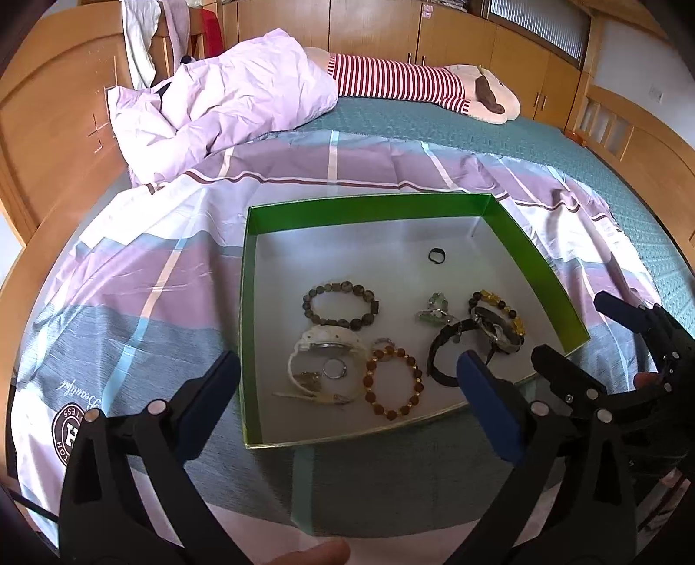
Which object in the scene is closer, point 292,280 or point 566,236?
point 292,280

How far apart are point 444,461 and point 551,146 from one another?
1117 mm

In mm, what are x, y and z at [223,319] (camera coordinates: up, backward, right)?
(-39, -227, -114)

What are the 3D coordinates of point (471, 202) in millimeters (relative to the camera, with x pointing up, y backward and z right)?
(86, -277, 142)

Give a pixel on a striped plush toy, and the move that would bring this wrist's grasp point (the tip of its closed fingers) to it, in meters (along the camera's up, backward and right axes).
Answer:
(413,83), offset (0.710, -0.604, 0.228)

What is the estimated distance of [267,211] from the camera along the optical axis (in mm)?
237

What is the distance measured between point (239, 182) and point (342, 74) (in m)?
0.633

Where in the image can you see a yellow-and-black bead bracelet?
[500, 304]

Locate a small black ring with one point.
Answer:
[435,255]

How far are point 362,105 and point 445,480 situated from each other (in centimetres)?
88.0

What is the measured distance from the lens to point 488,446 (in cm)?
16.8

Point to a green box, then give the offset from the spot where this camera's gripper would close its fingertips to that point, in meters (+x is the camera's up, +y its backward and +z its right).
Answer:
(365, 204), offset (0.105, -0.124, 0.017)

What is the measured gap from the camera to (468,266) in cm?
29.1

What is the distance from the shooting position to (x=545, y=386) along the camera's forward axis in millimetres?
197

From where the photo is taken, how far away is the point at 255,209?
232 millimetres

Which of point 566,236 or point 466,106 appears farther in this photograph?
point 466,106

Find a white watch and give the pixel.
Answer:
[324, 348]

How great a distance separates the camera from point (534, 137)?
74.1cm

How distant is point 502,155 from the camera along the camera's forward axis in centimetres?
54.3

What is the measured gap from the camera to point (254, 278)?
218 millimetres

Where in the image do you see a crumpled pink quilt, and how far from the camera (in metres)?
[226, 104], 0.427 metres

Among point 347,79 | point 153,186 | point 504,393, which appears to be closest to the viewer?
point 504,393

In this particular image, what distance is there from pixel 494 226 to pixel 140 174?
552 millimetres
